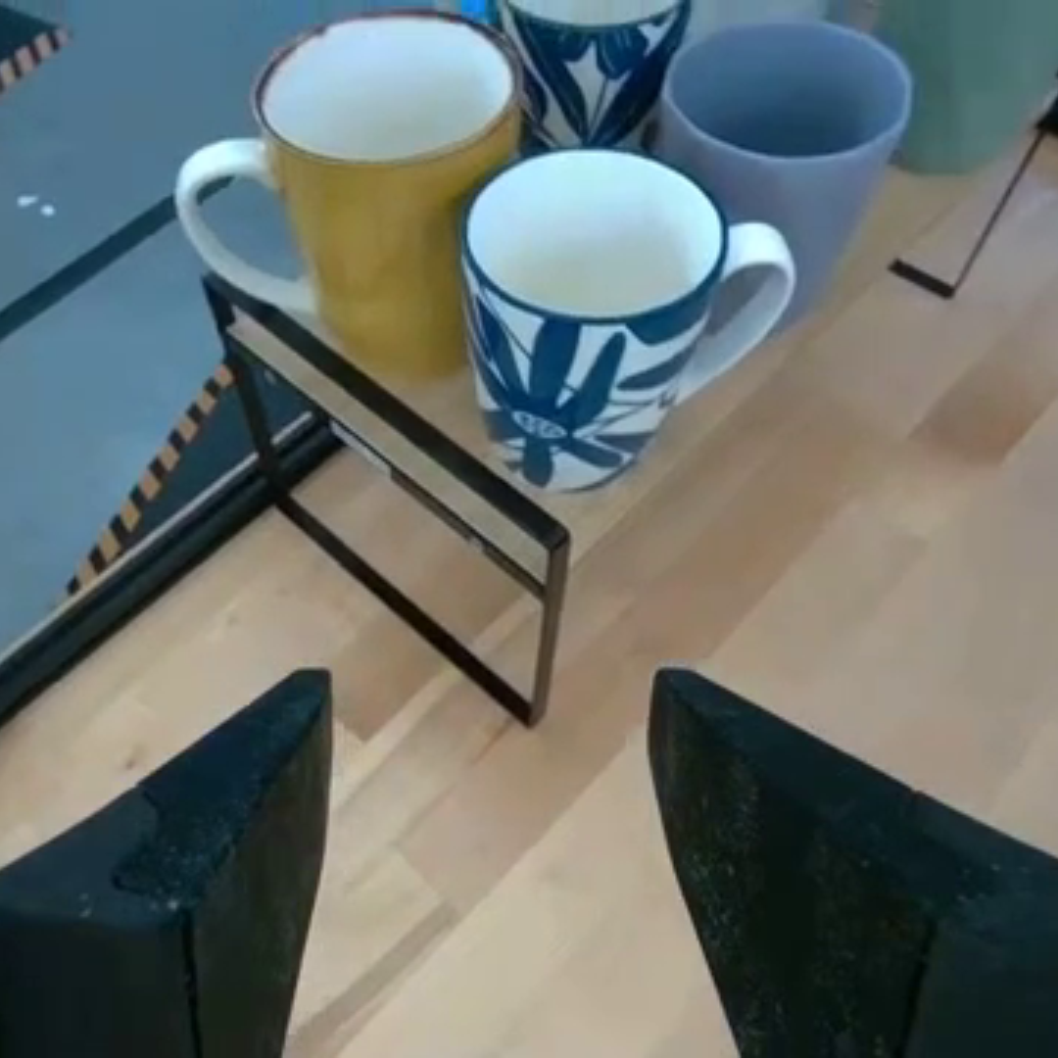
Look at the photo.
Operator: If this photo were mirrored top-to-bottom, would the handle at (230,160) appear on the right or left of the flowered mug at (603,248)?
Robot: left
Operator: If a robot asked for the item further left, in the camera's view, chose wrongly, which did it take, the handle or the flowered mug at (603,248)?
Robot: the flowered mug
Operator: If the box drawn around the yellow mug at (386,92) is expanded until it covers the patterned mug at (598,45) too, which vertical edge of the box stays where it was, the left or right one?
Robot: left
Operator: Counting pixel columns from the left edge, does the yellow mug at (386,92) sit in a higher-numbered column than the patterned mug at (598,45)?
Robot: no
